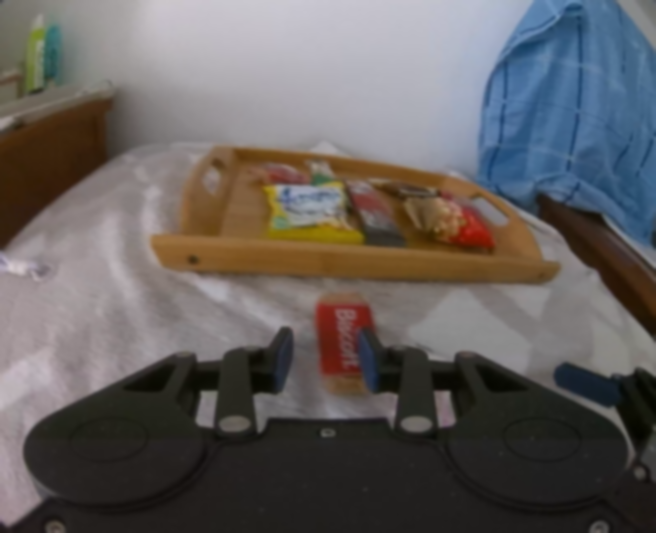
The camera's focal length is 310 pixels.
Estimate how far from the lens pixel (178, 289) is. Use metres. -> Close to 0.194 meters.
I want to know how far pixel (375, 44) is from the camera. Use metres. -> I'd say 0.509 meters.
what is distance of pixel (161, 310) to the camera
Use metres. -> Maybe 0.177 meters.
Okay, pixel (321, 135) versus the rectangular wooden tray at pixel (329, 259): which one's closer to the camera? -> The rectangular wooden tray at pixel (329, 259) is closer to the camera.
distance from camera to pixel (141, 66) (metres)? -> Roughly 0.462 meters from the viewpoint.
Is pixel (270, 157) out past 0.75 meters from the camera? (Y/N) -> N
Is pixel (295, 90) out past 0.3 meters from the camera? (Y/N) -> Y
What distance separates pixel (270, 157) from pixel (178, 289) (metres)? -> Roughly 0.264 meters.
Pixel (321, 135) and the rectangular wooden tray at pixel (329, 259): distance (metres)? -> They're about 0.487 meters apart.
